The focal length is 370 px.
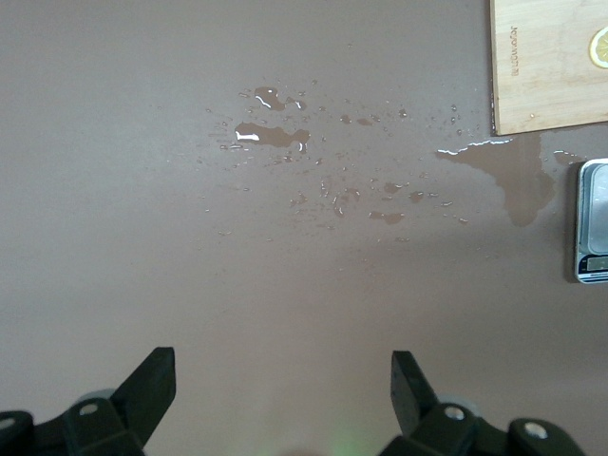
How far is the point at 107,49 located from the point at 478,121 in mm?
584

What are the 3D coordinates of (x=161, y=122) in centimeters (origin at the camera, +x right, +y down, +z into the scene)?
(-22.9, -17.3, 57.8)

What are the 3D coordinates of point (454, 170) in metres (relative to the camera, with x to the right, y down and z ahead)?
(0.238, -0.099, 0.592)

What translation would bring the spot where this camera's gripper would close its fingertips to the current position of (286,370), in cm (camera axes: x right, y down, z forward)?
(-2.7, 18.5, 49.4)

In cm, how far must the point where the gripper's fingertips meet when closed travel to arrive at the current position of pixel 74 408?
8.0

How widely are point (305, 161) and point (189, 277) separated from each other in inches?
10.93

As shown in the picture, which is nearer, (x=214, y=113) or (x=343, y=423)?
(x=214, y=113)

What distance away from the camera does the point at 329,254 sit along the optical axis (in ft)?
2.030

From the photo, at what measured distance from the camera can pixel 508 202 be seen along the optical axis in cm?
60.2

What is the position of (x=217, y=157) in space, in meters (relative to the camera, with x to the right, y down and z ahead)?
(-0.144, -0.120, 0.589)

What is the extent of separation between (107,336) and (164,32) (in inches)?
20.26

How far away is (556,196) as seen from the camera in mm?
599

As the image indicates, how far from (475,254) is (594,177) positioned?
205mm

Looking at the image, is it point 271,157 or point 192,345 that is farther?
point 192,345

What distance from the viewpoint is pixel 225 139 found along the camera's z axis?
583 mm

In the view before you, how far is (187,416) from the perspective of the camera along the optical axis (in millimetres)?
676

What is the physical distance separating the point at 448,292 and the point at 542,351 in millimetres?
209

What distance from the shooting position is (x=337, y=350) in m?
0.651

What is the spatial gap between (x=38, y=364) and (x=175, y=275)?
0.306 meters

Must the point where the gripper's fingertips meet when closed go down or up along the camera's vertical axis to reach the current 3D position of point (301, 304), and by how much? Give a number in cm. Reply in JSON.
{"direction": "down", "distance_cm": 6.3}

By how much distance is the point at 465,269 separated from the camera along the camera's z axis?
2.044 feet

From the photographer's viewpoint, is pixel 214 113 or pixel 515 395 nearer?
pixel 214 113

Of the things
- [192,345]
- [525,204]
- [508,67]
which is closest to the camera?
[508,67]

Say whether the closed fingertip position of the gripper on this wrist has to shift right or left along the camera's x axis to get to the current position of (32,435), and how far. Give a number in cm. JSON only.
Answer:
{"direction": "left", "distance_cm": 6.7}

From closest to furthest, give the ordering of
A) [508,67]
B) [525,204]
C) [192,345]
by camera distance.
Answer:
[508,67] → [525,204] → [192,345]

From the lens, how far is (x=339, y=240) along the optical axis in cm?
61.4

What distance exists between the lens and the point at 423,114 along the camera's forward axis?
0.576 metres
